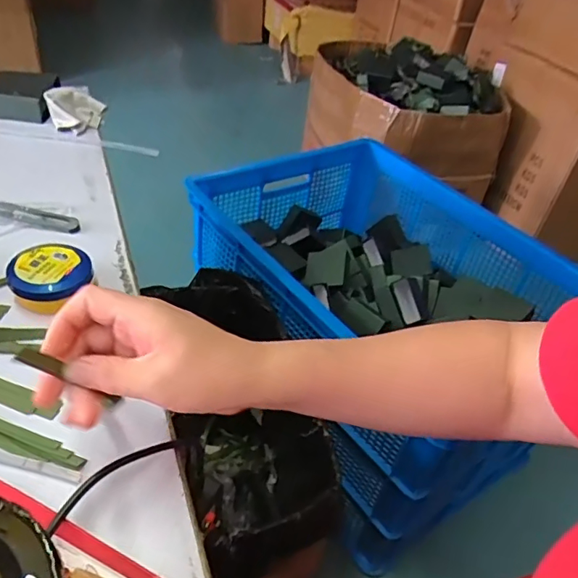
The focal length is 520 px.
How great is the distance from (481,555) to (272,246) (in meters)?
0.82

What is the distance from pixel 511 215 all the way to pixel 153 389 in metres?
1.87

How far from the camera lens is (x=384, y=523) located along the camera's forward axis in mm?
918

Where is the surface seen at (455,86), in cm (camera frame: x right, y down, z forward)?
(53.8, -65.4, 174.7)

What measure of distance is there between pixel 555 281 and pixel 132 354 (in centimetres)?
102.2

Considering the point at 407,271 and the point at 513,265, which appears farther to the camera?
the point at 407,271

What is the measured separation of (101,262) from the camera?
53.7cm

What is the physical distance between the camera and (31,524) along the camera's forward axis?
9.70 inches

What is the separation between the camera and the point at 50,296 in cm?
45.5

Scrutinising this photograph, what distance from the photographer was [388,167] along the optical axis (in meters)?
1.33

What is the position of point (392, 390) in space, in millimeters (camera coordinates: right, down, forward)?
(71, 70, 354)

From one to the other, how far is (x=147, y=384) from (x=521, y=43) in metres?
2.07

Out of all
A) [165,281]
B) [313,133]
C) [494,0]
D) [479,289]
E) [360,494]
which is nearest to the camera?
[360,494]

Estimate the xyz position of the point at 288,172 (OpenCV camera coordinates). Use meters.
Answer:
(-0.003, -0.278, 1.270)

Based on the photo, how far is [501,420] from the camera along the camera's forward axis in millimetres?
367

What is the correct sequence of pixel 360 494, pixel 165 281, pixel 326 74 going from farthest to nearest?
1. pixel 165 281
2. pixel 326 74
3. pixel 360 494

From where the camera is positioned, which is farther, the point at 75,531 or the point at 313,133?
the point at 313,133

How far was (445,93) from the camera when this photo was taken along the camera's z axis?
67.30 inches

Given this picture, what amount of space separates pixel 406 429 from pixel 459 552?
0.88m

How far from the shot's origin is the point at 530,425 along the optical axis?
36.2cm

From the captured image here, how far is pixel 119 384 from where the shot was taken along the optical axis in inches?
11.78

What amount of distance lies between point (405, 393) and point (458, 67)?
1730mm

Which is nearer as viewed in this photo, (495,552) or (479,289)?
(495,552)
